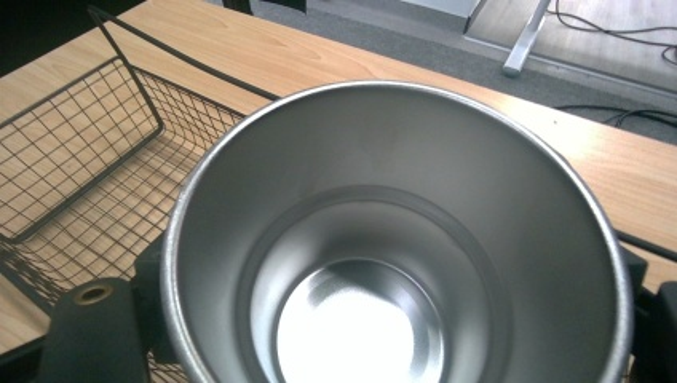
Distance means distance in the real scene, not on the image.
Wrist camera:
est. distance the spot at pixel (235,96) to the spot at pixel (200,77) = 57 millimetres
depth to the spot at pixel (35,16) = 721 millimetres
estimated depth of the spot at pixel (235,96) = 363 millimetres
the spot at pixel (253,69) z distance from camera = 396 millimetres
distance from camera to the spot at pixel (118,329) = 54 millimetres
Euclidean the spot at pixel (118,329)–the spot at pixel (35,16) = 974 millimetres
